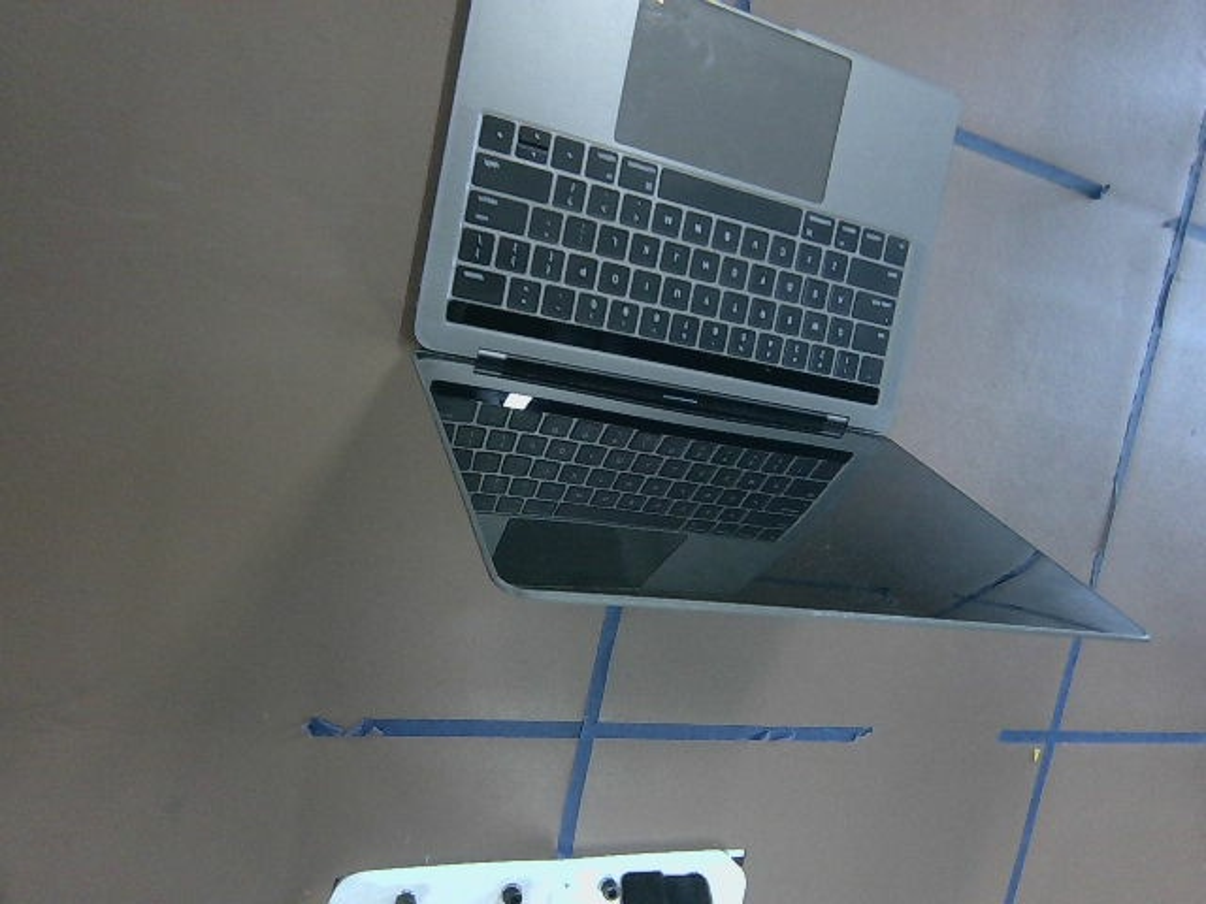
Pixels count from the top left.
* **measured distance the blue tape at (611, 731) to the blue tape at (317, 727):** 0.168 m
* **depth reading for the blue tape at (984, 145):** 0.560 m
